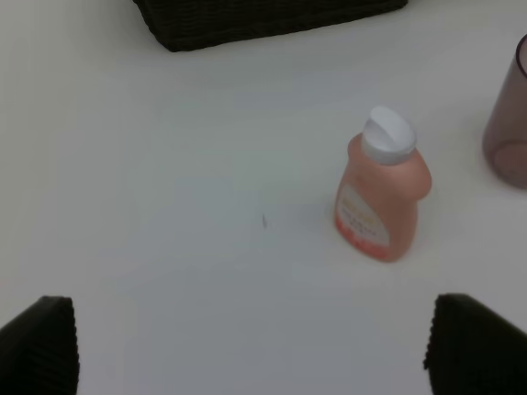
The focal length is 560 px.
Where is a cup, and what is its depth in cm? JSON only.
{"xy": [508, 129], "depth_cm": 36.5}
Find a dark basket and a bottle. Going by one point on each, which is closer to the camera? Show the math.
Dark basket: pixel (261, 1), depth ≈ 46.0 cm
Bottle: pixel (382, 188), depth ≈ 31.1 cm
Comparison: 31.1 < 46.0
Closer to the camera: bottle
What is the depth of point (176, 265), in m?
0.376
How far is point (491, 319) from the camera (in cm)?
10.5
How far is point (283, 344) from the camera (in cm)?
34.2
